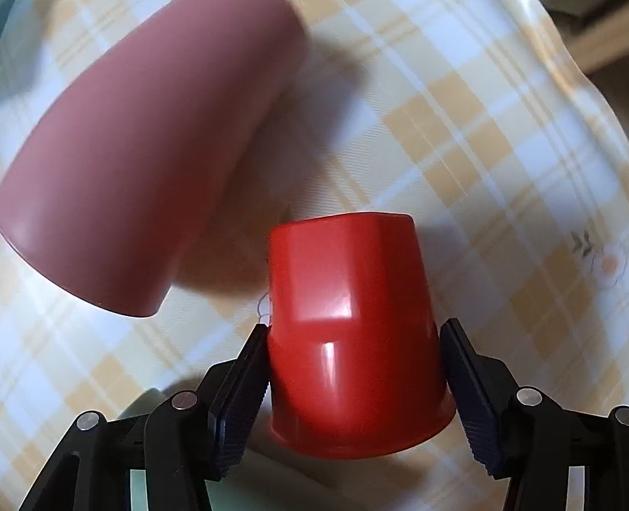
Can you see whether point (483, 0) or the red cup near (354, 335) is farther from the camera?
point (483, 0)
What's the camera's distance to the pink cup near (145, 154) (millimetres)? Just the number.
79
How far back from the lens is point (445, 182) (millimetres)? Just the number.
148
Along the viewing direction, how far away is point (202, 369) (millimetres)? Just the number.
146
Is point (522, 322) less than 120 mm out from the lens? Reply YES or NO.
NO.
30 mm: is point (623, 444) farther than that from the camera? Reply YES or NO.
YES.
